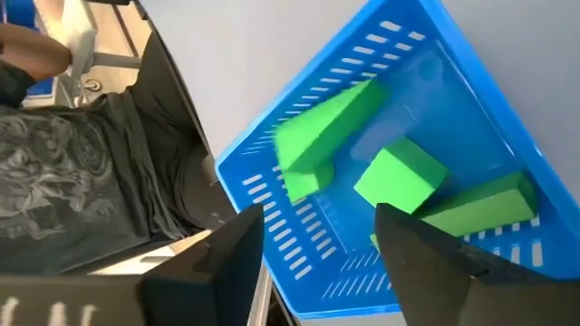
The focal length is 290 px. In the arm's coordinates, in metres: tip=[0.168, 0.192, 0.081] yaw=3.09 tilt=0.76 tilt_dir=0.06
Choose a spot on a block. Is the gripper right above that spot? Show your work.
Block: at (403, 176)
Where the gripper would land: (381, 172)
Offset right in the picture ≈ 0.011 m
Offset up in the picture ≈ 0.001 m
Picture right, in the arm's axes = (cos(yaw), sin(yaw)) = (cos(3.09), sin(3.09)) = (-0.999, 0.052)
Picture up, in the arm's axes = (-sin(yaw), cos(yaw)) = (-0.052, -0.999)
Move = offset right × picture right + offset up × picture up = 0.011 × (-0.999, 0.052) + 0.001 × (-0.052, -0.999) = (-0.011, 0.000) m
Goal = tip + move = (0.168, 0.192) + (-0.011, 0.000) = (0.157, 0.192) m
Distance to move = √((-0.011)² + 0.000²) = 0.011 m
Lined up (within 0.02 m)? 0.011 < 0.02, so yes
